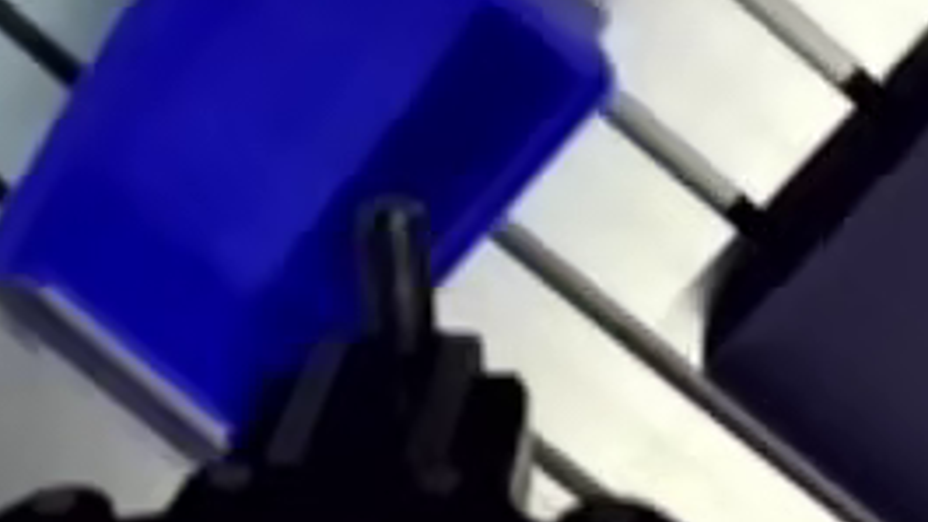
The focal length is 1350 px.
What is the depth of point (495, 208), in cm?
31.5
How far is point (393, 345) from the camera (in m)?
0.17
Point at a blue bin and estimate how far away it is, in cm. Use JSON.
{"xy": [348, 57], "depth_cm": 37.5}
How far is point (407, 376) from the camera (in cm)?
16.1
